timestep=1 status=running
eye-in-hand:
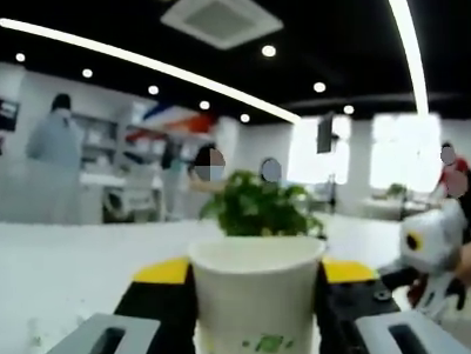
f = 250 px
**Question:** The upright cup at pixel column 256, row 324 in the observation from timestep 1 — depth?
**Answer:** 0.08 m

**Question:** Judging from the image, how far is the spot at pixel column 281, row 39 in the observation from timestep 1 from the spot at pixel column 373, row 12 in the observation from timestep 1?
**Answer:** 1.34 m

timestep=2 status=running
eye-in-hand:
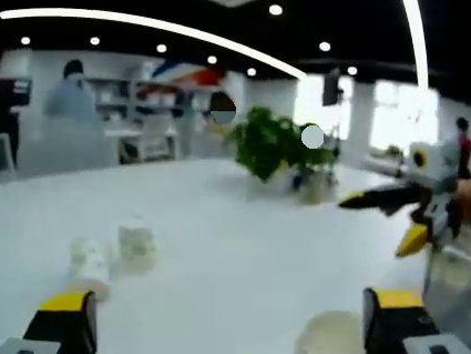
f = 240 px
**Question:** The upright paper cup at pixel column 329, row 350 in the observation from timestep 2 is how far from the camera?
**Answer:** 0.14 m

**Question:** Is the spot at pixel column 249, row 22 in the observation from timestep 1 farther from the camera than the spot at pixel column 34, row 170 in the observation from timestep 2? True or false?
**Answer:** true

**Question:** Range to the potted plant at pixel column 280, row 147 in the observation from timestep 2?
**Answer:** 0.76 m

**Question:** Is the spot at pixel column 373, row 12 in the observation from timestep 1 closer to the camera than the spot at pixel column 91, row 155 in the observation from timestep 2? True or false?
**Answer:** false

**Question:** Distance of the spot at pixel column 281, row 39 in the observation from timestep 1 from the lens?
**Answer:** 2.98 m

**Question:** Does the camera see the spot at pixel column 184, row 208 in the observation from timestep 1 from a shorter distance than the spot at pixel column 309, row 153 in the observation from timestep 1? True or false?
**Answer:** true

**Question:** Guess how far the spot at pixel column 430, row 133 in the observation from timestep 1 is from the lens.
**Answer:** 3.98 m

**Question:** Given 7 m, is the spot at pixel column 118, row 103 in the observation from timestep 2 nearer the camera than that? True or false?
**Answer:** true

